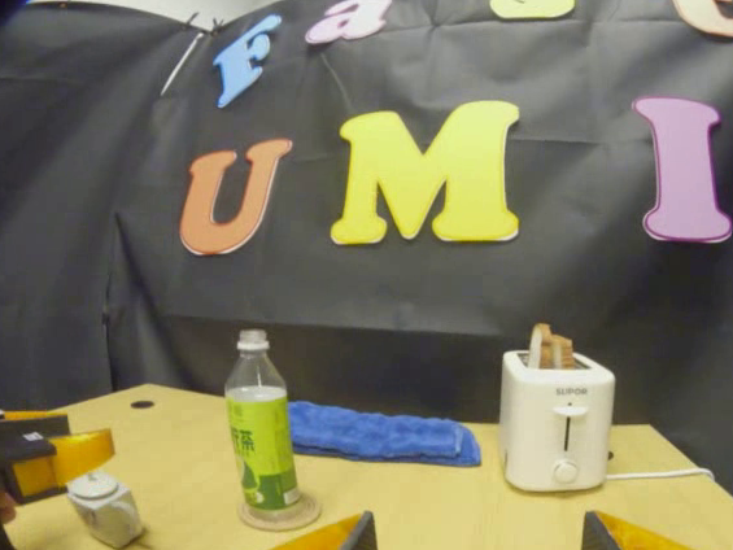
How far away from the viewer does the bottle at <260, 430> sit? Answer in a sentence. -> The estimated depth of the bottle at <260, 430> from the camera is 14 inches.
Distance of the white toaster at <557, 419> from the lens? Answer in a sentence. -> The range from the camera to the white toaster at <557, 419> is 15 inches.
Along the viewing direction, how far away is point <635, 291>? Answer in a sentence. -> The estimated depth of point <635, 291> from the camera is 22 inches.
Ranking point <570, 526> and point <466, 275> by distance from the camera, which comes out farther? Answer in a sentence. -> In this photo, of point <570, 526> and point <466, 275>, the more distant one is point <466, 275>.
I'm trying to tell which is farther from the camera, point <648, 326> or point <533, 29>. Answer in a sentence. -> Out of point <648, 326> and point <533, 29>, the one further from the camera is point <533, 29>.
